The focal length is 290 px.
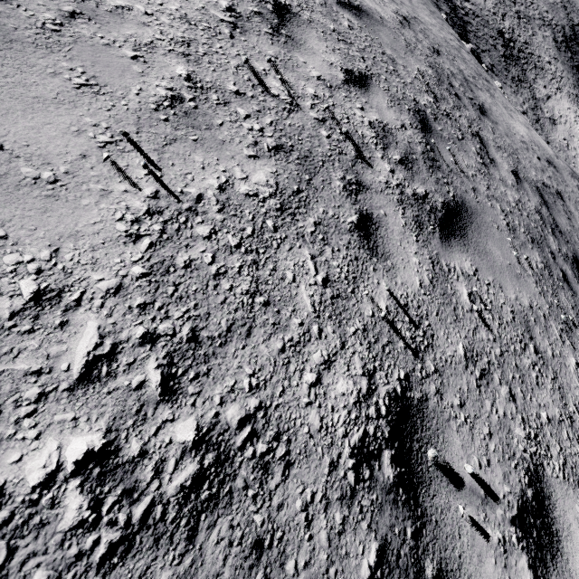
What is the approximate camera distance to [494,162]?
5.00m

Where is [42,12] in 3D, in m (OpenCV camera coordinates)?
(-1.29, -1.45, 1.52)

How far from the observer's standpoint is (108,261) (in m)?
1.12

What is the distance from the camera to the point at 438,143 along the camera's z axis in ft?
12.4

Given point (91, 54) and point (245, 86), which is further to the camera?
point (245, 86)

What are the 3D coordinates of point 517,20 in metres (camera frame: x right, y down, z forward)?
(36.20, -42.65, 45.88)

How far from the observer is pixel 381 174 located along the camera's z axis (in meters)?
2.58

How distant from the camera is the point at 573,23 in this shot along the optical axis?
60656 millimetres

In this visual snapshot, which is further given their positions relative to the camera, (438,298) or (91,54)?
(438,298)

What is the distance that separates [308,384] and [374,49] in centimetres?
495

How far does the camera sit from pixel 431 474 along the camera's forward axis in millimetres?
1452

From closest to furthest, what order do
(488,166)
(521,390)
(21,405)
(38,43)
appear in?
(21,405) → (38,43) → (521,390) → (488,166)

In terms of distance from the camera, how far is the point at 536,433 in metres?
2.03

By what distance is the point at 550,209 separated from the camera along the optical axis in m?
5.96

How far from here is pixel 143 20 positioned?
189 cm

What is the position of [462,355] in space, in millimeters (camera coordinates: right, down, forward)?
(1199, 454, 2004)

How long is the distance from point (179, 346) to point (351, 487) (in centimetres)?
93

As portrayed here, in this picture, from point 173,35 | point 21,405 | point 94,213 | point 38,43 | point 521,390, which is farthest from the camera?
point 521,390

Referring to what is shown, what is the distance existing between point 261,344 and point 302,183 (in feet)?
3.89

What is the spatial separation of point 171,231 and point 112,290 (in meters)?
0.37

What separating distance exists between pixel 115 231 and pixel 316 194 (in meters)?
1.26

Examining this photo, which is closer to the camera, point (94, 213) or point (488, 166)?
point (94, 213)

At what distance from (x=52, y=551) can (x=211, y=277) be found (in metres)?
0.96
